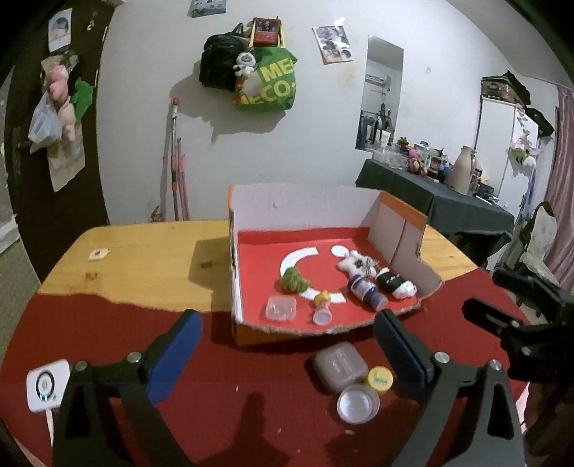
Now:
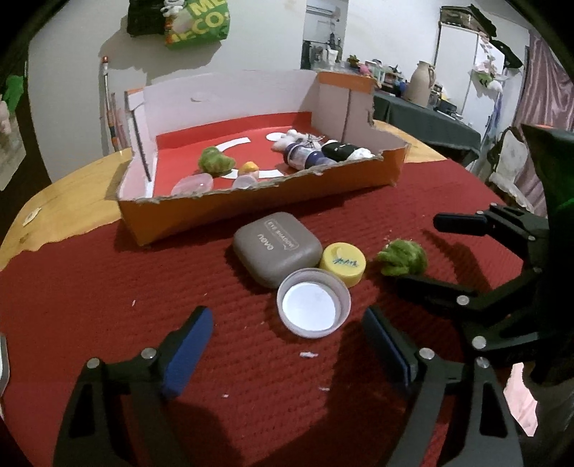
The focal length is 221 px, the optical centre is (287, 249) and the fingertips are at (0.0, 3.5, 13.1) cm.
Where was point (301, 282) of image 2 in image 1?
[352, 390]
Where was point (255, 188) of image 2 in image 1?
[334, 333]
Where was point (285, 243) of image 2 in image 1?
[347, 368]
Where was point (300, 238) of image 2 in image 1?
[356, 365]
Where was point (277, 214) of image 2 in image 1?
[343, 344]
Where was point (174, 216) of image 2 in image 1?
[272, 337]
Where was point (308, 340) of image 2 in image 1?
[351, 424]
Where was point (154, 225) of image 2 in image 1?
[254, 338]
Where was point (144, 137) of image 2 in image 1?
[233, 237]
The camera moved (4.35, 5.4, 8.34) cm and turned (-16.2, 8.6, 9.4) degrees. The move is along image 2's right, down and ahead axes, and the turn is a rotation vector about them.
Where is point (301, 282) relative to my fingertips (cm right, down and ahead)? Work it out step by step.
In image 1: (352, 390)
Lens distortion: too large to triangulate
Depth ≈ 13.5 cm
Right of the camera = (x - centre x) × depth / focal length = (301 - 287) × 13.5 / 221 = 0.9 cm
Down from the camera = (y - centre y) × depth / focal length = (282 - 249) × 13.5 / 221 = 2.0 cm
From the fingertips = (right, down, depth) - fingertips = (0.9, 2.0, 13.5) - (0.0, 3.5, 13.1) = (0.9, -1.5, 0.4) cm
Is that point where the fingertips would close? maybe
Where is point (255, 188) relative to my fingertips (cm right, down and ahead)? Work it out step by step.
In image 1: (334, 333)
Lens distortion: too large to triangulate
Depth ≈ 13.6 cm
Right of the camera = (x - centre x) × depth / focal length = (255 - 287) × 13.6 / 221 = -2.0 cm
Down from the camera = (y - centre y) × depth / focal length = (188 - 249) × 13.6 / 221 = -3.8 cm
From the fingertips = (right, down, depth) - fingertips = (-2.0, -3.8, 13.6) - (0.0, 3.5, 13.1) = (-2.0, -7.3, 0.5) cm
Is that point where the fingertips would close? no
